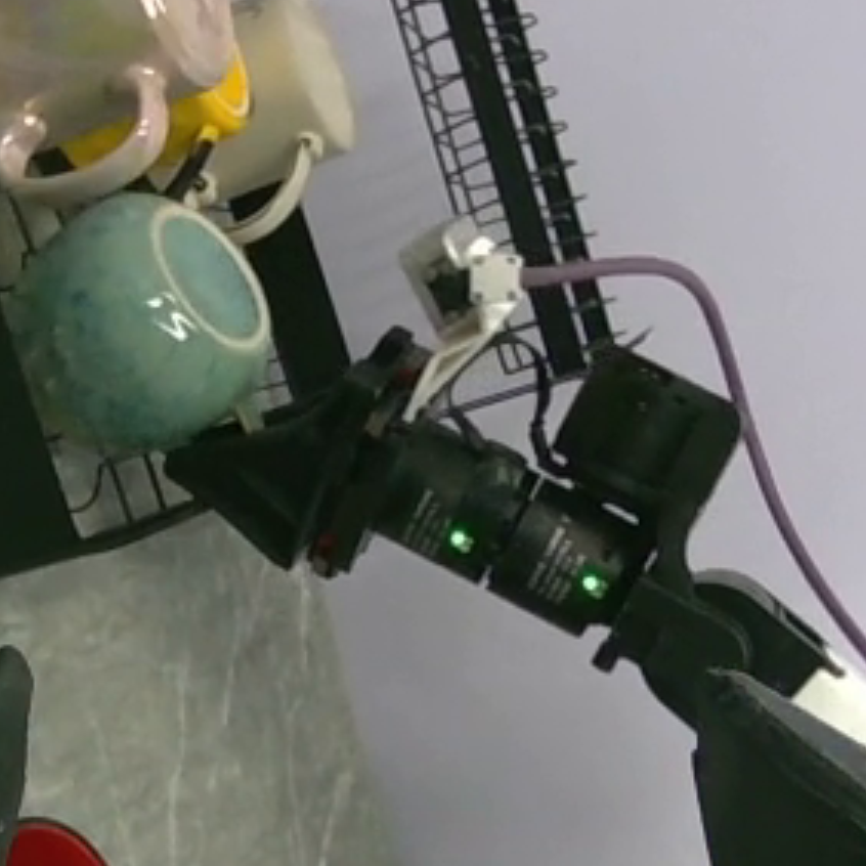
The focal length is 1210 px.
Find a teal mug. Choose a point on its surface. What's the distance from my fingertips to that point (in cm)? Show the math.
Where the fingertips would meet: pixel (359, 691), depth ≈ 14.9 cm
Teal mug: pixel (142, 308), depth ≈ 47.8 cm
Forward = object depth − fingertip depth = 47.8 − 14.9 = 32.9 cm
Right of the fingertips ≈ -9.9 cm
Down from the fingertips ≈ -11.3 cm
Distance = √(forward² + right² + down²) = √(32.9² + (-9.9)² + (-11.3)²) = 36.2 cm
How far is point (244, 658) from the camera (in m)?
0.72
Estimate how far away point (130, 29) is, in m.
0.50
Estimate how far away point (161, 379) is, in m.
0.49
